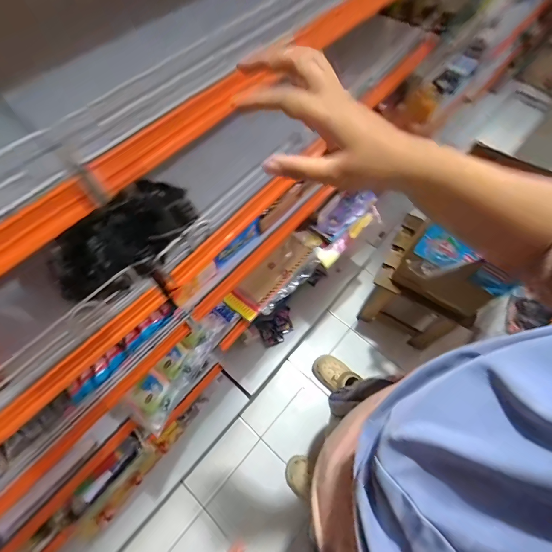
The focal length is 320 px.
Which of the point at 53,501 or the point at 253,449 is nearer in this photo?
the point at 53,501

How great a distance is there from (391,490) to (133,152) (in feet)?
1.24

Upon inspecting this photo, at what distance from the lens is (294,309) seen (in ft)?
4.34

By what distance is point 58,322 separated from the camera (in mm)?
412

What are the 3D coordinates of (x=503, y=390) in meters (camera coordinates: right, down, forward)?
(0.150, 0.076, 0.210)

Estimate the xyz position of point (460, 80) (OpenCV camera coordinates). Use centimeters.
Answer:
(77.8, -82.5, 134.4)

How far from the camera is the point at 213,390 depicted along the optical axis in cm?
117.9

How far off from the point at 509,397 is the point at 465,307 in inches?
36.60

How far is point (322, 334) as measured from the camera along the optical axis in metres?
1.38

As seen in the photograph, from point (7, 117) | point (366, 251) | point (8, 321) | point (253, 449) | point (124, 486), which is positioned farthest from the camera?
point (366, 251)

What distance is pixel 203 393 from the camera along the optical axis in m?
1.18

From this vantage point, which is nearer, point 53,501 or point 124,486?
point 53,501

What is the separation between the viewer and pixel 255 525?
1122 mm

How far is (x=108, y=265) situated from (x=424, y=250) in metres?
0.73

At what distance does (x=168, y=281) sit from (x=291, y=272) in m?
0.50

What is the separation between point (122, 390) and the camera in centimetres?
71.7

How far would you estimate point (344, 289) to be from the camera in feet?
4.71

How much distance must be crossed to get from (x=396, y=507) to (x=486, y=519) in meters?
0.06

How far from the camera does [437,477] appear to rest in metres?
0.22

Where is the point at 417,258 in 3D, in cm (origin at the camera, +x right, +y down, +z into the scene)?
(37.8, -4.6, 84.7)

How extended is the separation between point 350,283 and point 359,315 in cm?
15.3

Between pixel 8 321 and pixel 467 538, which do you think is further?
pixel 8 321

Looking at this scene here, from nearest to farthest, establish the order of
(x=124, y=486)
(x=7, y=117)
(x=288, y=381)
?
(x=7, y=117), (x=124, y=486), (x=288, y=381)
